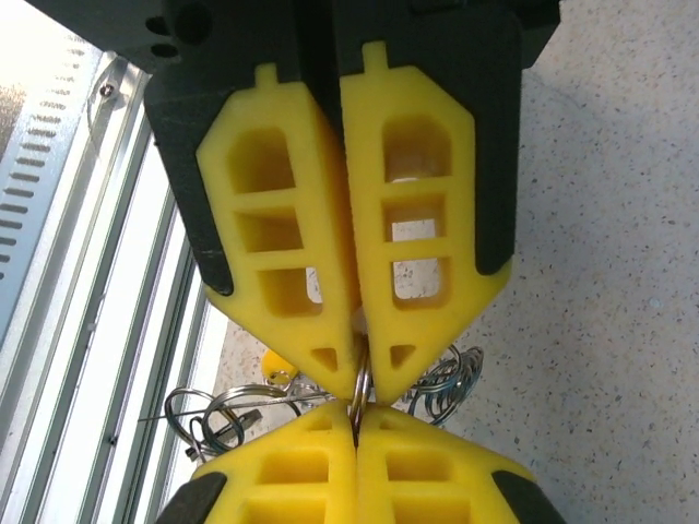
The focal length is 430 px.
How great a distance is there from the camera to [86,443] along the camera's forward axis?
0.242 meters

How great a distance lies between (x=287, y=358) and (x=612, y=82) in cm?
37.0

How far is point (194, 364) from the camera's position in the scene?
25.8 centimetres

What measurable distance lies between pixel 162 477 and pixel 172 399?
1.75 inches

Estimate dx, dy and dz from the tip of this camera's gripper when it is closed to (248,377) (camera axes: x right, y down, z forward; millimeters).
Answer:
(-63, 32, 163)

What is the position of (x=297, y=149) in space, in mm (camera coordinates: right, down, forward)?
(-8, -18, 67)

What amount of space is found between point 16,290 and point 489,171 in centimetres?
29.8

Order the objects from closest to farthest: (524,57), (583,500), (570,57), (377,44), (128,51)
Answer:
(377,44) < (128,51) < (524,57) < (583,500) < (570,57)

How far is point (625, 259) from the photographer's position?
0.297 meters

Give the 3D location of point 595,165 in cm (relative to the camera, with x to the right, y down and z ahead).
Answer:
(18.1, -7.5, 31.4)

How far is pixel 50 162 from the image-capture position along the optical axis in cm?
27.9

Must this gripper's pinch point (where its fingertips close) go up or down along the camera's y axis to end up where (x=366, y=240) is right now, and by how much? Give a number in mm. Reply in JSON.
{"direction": "up", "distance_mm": 39}

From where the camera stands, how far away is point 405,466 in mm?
72

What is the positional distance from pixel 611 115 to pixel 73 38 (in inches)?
15.80

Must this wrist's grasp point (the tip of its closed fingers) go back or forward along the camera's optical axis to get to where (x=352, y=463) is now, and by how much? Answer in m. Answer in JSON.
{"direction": "back", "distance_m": 0.027}

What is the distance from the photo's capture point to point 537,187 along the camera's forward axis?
305 millimetres

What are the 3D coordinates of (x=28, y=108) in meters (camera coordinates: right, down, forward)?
(-0.218, -0.107, 0.287)

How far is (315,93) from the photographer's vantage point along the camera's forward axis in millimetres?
67

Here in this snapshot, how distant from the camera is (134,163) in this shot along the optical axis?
284mm

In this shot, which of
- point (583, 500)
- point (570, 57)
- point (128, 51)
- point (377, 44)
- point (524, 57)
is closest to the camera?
point (377, 44)

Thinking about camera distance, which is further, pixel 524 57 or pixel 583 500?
pixel 583 500

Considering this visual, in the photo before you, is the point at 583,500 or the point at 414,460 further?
the point at 583,500

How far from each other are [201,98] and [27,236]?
0.888ft

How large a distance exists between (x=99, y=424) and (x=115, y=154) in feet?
0.561

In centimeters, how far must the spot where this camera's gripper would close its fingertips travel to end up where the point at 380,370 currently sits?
2.0

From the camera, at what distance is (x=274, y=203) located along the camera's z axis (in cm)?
7.0

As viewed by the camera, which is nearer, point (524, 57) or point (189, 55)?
point (189, 55)
